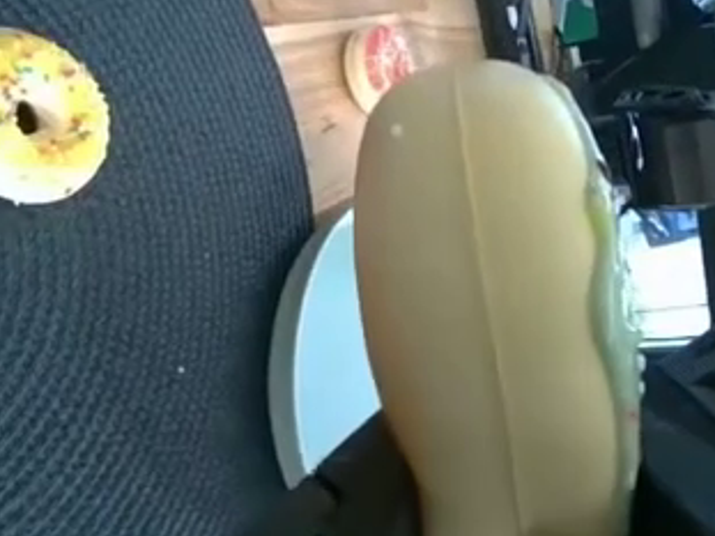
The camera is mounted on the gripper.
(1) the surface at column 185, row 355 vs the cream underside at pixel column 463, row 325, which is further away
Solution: surface at column 185, row 355
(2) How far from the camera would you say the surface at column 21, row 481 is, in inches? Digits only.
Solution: 8.7
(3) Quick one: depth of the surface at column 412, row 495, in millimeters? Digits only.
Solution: 76
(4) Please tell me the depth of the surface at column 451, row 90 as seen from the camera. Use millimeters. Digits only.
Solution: 80
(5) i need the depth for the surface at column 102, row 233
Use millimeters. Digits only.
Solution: 252
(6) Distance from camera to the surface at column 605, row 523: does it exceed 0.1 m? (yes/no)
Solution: no
